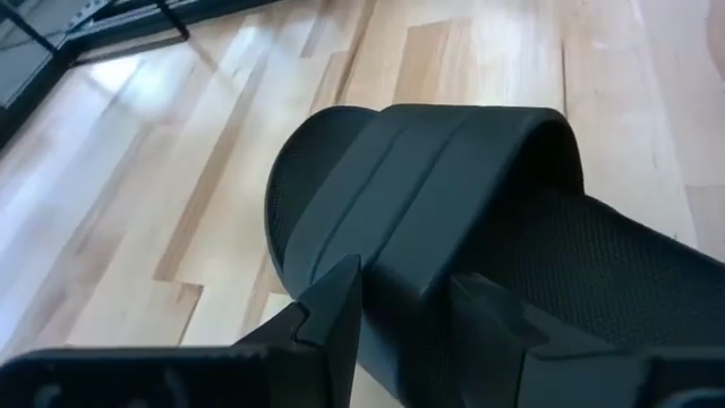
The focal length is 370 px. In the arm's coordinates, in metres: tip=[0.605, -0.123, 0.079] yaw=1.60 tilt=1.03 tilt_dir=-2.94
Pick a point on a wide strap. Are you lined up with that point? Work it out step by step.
Wide strap: pixel (397, 285)
Where the gripper would land, going straight down: (399, 271)
Error right in the picture ≈ 0.000 m
Error up in the picture ≈ -0.007 m
Picture right, in the arm's axes = (cos(yaw), sin(yaw)) = (cos(1.60), sin(1.60)) = (-0.029, 1.000)
Picture up, in the arm's axes = (-sin(yaw), cos(yaw)) = (-1.000, -0.029)
Move = error right × picture right + error up × picture up = 0.000 × (-0.029, 1.000) + (-0.007) × (-1.000, -0.029) = (0.007, 0.000) m
Target = tip + move = (0.605, -0.123) + (0.007, 0.000) = (0.612, -0.123) m
Length of the move = √(0.007² + 0.000²) = 0.007 m
Lined up (within 0.02 m)? 0.007 < 0.02, so yes
